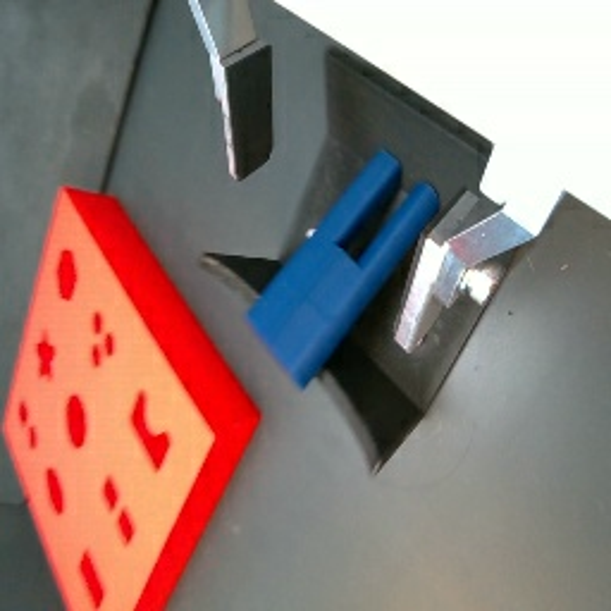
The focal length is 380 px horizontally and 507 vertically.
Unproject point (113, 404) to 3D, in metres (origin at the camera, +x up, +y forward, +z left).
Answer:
(-0.056, 0.288, 0.143)

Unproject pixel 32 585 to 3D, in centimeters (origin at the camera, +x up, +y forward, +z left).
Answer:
(-24.4, 43.3, 31.1)

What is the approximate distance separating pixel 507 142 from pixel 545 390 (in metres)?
0.146

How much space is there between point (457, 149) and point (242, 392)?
18.7 centimetres

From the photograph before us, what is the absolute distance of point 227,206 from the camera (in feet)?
0.938

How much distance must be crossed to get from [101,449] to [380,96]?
28.3cm

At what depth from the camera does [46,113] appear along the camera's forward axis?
1.091 ft

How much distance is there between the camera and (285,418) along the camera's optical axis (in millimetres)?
262

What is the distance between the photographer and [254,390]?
10.89 inches

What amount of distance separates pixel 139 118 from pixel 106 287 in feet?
0.425

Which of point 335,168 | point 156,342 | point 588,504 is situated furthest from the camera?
point 156,342

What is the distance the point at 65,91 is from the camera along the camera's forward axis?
1.081 feet

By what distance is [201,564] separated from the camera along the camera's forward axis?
0.311 m

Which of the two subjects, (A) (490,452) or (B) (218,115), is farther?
(B) (218,115)

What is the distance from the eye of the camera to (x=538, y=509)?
18.2cm

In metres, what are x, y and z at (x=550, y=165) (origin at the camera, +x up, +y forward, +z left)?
(0.019, 0.065, -0.045)

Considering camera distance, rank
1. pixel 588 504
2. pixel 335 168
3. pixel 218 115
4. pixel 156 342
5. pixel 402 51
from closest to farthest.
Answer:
pixel 402 51 → pixel 588 504 → pixel 335 168 → pixel 156 342 → pixel 218 115

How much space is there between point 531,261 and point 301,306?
11.4 cm

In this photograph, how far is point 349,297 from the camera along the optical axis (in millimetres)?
175

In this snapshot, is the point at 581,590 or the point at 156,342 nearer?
the point at 581,590

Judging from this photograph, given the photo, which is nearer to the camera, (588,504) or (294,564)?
(588,504)

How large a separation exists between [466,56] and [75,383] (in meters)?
0.345

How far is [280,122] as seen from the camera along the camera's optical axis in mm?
258
